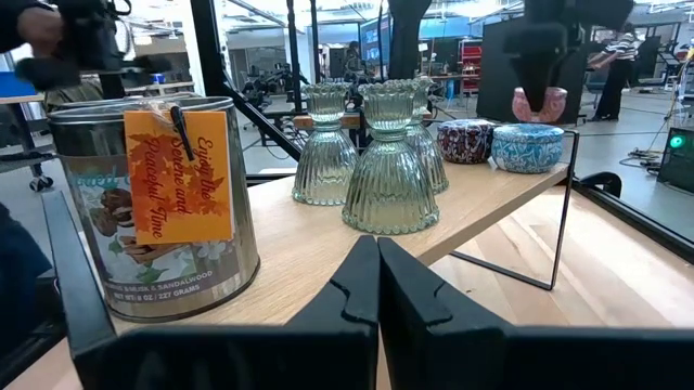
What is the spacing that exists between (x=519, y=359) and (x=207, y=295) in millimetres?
149

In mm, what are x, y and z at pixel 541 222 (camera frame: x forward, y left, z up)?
(575, -321, -44)

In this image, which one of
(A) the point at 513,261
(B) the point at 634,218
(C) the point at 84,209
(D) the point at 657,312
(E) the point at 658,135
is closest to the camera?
(C) the point at 84,209

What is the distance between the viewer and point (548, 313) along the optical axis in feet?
1.201

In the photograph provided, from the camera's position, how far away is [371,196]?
239mm

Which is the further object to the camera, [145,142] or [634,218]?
[634,218]

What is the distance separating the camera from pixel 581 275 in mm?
424

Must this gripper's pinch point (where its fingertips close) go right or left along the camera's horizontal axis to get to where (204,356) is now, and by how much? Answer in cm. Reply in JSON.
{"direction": "left", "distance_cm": 2.4}

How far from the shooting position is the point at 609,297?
382 millimetres

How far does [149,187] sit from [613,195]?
31.04 inches

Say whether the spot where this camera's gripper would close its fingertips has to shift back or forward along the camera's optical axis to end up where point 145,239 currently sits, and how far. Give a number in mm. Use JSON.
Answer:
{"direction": "forward", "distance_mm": 23}

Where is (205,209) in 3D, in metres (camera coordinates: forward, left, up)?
(0.133, 0.053, -0.005)

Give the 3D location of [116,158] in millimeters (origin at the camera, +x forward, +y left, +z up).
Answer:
(130, 85, 14)

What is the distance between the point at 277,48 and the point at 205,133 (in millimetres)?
3338

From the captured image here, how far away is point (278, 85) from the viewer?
252.4 centimetres

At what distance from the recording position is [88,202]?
13.7 cm

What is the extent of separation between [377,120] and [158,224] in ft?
0.489

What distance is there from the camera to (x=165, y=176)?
0.128 m

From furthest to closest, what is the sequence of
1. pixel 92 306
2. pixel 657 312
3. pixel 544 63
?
pixel 544 63
pixel 657 312
pixel 92 306

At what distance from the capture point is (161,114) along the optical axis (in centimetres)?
12.2

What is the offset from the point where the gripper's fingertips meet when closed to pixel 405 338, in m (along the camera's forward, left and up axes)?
(-0.036, -0.002, -0.011)

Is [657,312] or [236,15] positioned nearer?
[657,312]

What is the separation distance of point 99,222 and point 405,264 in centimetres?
12.6

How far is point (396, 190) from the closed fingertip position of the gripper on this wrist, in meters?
0.129

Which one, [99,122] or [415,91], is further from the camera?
[415,91]

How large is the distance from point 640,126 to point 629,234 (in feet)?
17.310

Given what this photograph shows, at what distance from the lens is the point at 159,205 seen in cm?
13.0
